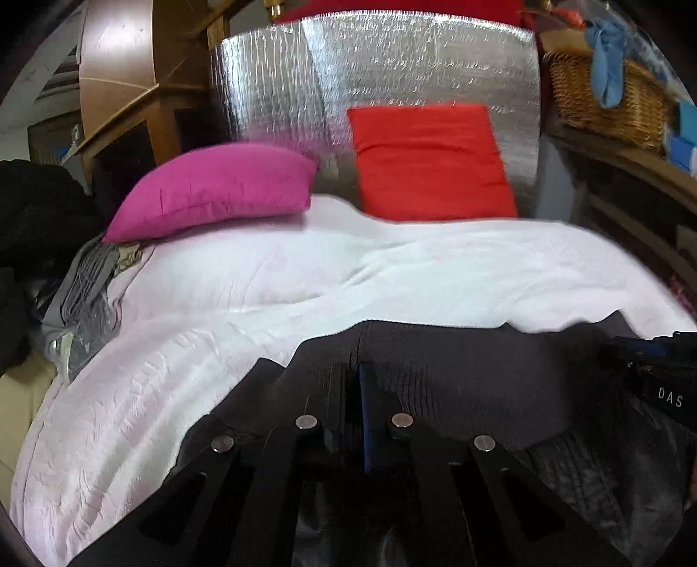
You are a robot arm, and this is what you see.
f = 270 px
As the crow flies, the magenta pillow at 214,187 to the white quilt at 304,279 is 20 centimetres.
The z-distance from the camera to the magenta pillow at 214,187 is 34 centimetres.
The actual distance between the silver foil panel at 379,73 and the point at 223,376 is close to 84 centimetres.
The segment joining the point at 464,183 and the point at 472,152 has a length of 11 centimetres.
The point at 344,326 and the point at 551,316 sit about 26 centimetres from each other.
